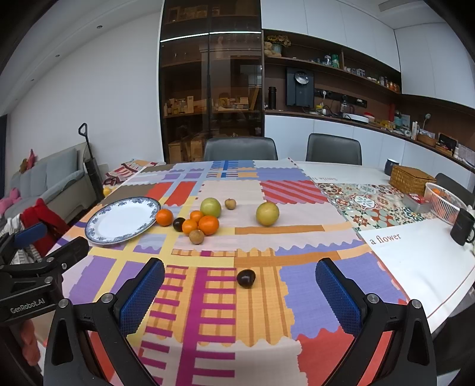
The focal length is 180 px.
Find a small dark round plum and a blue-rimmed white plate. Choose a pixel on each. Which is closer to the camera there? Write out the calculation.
Small dark round plum: at (246, 278), depth ≈ 24.1 cm
Blue-rimmed white plate: at (98, 235), depth ≈ 32.6 cm
Depths: 24.1 < 32.6
Answer: small dark round plum
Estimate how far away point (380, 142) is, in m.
1.26
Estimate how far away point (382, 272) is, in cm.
23.2
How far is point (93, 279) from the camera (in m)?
0.23
